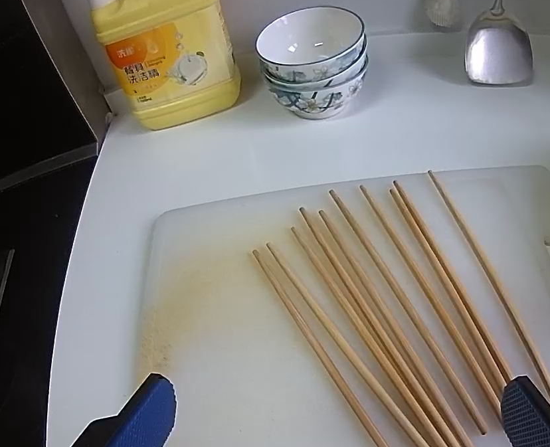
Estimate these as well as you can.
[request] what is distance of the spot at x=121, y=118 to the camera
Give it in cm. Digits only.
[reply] 55.6
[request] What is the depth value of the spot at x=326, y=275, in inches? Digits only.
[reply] 12.6
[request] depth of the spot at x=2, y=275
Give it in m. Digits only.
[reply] 0.426
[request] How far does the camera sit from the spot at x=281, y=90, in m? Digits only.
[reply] 0.419
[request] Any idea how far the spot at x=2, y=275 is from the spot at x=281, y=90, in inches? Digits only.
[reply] 15.8
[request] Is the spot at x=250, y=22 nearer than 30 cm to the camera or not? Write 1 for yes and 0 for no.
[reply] 0
